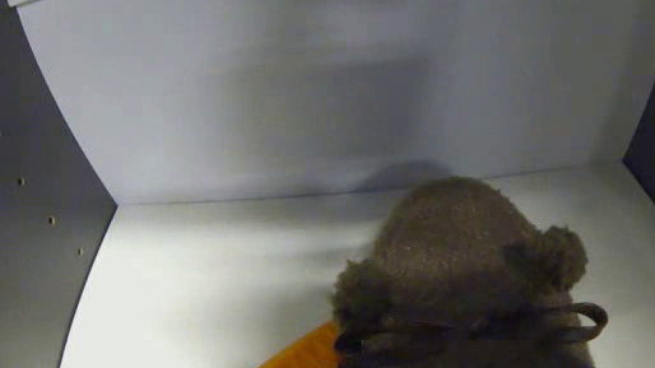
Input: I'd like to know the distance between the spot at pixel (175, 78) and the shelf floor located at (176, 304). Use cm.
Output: 12.8 centimeters
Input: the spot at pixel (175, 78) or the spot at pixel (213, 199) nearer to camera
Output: The spot at pixel (175, 78)
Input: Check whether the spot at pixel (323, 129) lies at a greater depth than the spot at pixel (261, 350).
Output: Yes
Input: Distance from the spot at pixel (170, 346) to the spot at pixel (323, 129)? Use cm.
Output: 14.6 centimeters
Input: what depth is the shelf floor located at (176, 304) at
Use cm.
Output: 19.8 centimeters
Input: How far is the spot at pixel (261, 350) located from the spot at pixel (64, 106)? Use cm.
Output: 17.4 centimeters
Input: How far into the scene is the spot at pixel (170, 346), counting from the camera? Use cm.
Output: 17.9 centimeters
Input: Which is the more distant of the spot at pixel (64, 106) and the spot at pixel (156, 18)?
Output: The spot at pixel (64, 106)
